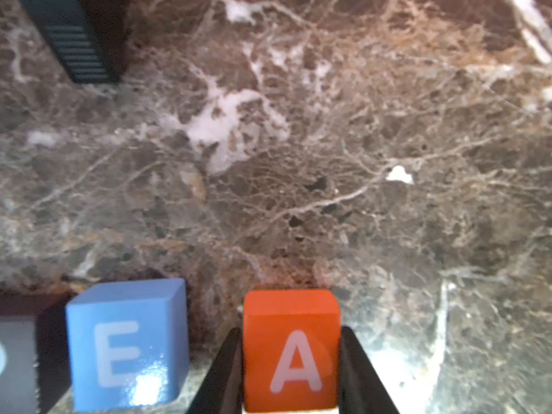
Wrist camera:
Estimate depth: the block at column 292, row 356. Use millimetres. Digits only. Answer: 87
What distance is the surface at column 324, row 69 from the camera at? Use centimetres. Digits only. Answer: 9.2
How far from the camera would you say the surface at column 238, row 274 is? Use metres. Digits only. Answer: 0.101
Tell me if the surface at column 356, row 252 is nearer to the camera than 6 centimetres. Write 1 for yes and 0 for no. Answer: 0
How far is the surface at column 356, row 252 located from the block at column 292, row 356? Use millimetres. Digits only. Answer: 38
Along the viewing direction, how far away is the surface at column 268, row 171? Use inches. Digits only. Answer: 3.8
